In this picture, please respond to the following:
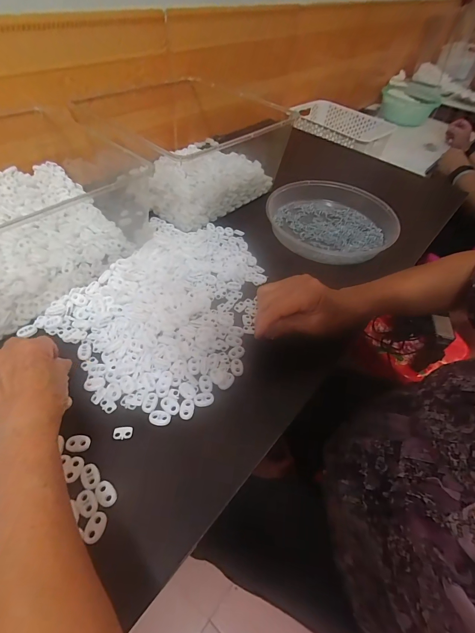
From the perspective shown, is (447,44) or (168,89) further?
(447,44)

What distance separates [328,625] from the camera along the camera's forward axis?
38.5cm

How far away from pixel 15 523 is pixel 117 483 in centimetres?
10.9

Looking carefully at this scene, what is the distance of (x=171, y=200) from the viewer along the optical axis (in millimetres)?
528

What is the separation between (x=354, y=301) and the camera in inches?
13.65

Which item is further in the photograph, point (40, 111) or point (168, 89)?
point (168, 89)

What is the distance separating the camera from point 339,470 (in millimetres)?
392

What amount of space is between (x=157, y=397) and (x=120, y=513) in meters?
0.11

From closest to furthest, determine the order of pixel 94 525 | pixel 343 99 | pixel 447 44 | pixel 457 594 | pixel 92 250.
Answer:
1. pixel 457 594
2. pixel 94 525
3. pixel 92 250
4. pixel 343 99
5. pixel 447 44

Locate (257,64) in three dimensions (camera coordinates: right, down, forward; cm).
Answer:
(5.7, -71.8, 86.8)

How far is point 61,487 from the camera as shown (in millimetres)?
214

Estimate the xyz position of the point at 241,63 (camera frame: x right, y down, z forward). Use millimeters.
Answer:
(11, -667, 804)

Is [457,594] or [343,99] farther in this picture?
[343,99]

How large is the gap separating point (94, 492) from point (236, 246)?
39.1cm

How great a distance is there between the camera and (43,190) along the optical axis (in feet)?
1.63

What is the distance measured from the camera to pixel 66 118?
53.5cm

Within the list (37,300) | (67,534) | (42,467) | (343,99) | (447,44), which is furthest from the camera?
(447,44)

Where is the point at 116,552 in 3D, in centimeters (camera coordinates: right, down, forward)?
(-10.1, 19.6, 25.3)

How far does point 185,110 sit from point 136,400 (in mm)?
704

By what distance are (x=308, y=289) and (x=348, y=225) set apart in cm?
33.3

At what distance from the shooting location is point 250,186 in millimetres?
581

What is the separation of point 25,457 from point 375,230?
608mm

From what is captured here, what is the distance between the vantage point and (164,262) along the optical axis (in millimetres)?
451
